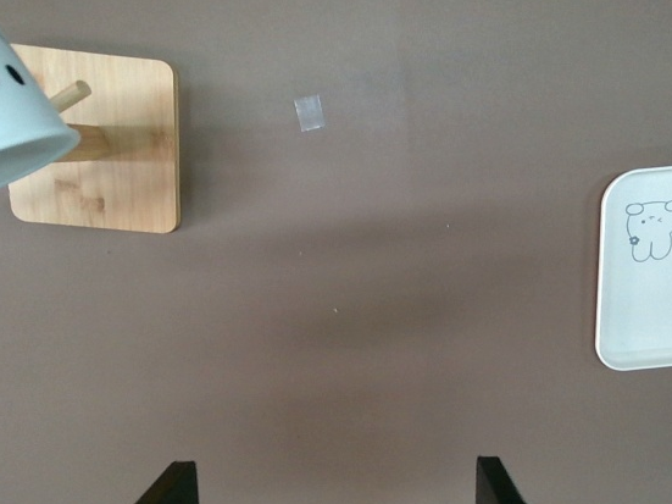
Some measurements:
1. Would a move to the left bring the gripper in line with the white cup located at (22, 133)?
Yes
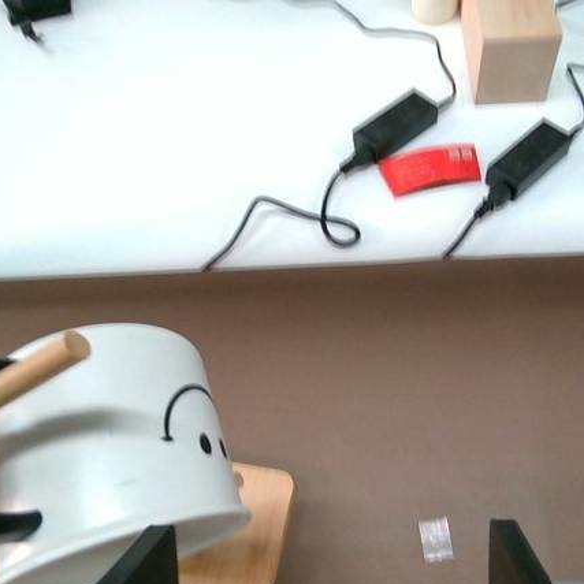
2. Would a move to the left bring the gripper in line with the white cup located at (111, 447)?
Yes
